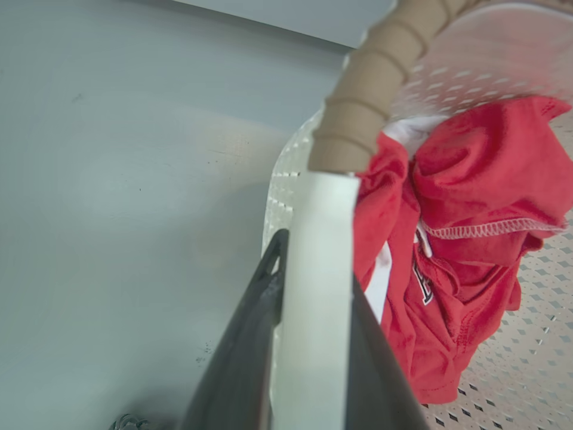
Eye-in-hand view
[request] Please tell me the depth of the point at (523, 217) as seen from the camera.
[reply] 5.9 inches.
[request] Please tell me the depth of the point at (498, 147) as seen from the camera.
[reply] 5.5 inches.
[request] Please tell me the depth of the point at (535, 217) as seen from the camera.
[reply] 5.8 inches.
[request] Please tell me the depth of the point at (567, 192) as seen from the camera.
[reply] 5.6 inches.
